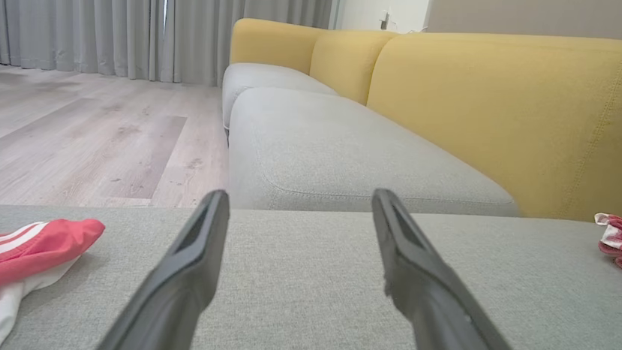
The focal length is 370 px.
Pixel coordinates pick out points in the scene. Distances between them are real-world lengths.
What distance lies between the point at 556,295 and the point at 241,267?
0.302 m

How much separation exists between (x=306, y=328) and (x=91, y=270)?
18.3 cm

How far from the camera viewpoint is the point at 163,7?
10.444 feet

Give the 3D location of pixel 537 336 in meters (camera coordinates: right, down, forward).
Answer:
(0.181, 0.129, 0.295)

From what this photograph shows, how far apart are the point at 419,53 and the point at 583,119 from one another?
2.337ft

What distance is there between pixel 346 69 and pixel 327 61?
0.396m

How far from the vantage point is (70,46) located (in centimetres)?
312.9

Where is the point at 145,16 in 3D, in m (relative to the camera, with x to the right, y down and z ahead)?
(-1.463, -1.398, 3.163)

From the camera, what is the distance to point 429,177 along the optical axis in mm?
753

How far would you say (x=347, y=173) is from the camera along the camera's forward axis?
0.701 metres

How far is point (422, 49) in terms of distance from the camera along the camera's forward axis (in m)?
1.334

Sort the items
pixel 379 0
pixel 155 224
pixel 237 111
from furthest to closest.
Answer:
1. pixel 379 0
2. pixel 237 111
3. pixel 155 224

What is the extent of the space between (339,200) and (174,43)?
3184 mm

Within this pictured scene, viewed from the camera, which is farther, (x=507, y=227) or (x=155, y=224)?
(x=507, y=227)

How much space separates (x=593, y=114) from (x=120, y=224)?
32.31 inches

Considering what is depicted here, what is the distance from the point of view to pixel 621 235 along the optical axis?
1.469ft

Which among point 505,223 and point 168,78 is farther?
point 168,78

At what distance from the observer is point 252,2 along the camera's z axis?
3.328m

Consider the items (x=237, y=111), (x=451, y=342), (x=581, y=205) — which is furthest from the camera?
(x=237, y=111)

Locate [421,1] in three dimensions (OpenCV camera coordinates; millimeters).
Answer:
(572, -896, 1903)

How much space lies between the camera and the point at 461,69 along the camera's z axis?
107.4 cm

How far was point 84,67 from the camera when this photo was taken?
10.449 feet

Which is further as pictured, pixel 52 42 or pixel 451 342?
pixel 52 42
